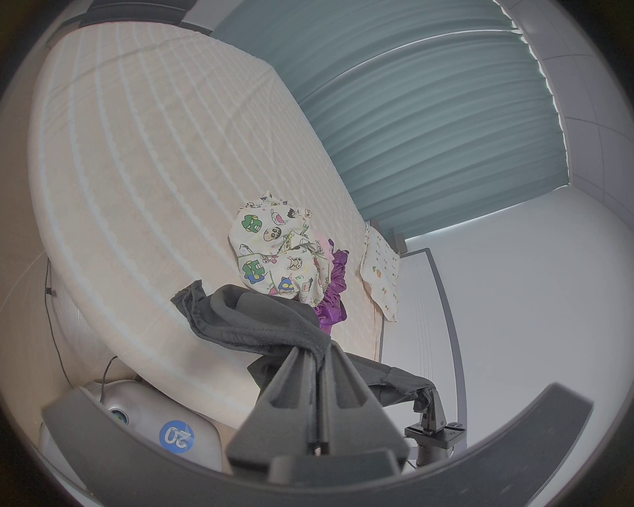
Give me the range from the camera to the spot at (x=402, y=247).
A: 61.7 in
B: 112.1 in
A
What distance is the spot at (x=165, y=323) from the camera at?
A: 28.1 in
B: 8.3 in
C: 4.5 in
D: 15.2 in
B
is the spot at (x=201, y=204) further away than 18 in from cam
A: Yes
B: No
B
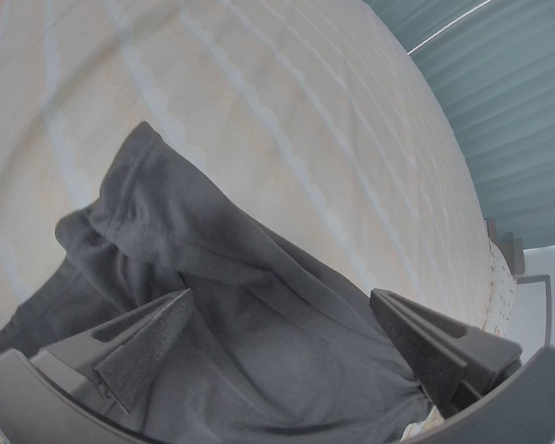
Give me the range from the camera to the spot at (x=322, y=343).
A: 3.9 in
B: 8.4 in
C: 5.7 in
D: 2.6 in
C
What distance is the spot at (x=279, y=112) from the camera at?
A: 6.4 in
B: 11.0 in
A
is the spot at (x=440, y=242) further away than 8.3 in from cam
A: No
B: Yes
B
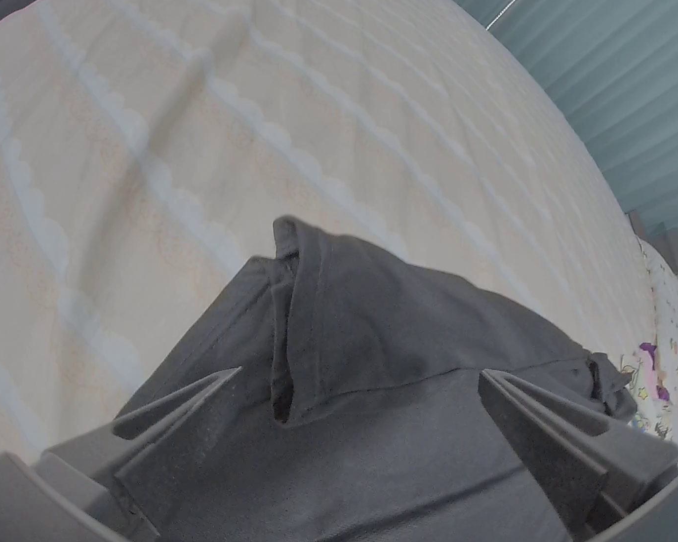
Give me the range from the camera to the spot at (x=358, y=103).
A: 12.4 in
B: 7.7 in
B
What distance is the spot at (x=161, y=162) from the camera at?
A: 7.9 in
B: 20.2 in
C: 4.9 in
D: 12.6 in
C
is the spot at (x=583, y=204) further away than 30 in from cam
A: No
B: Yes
A
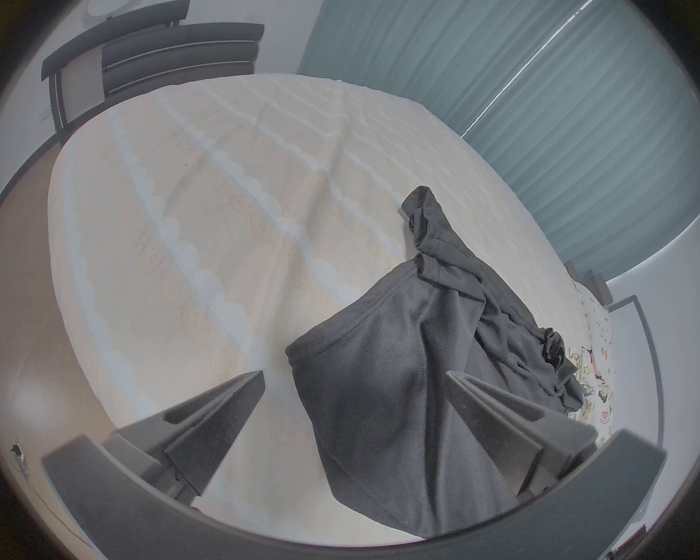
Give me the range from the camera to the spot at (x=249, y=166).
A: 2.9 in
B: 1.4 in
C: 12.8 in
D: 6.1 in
D
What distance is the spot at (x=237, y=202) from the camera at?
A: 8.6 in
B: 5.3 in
B
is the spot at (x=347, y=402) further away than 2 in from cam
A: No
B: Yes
B
